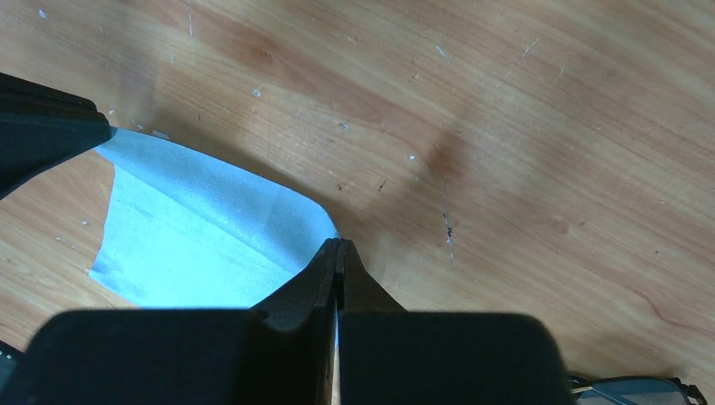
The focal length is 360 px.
**What depth would a depth sensor at the camera report for pixel (325,256)? I need it in centimetres. Number only.**
11.9

**distance from camera to pixel (679,309)? I need it in centimetres. Number only.**
14.4

**In three-dimensional space, how far apart are pixel (325,256) and pixel (675,153)? I need it in centimetres. Number only.**
12.6

**Does pixel (514,75) fall at a range of less than 20 cm from the camera? Yes or no?**
Yes.

**Report the depth value at pixel (193,182). I need it in centimetres. Number only.**
16.7

**Tell me which of pixel (675,153) and pixel (540,317) is more distant from the lens.**
pixel (540,317)

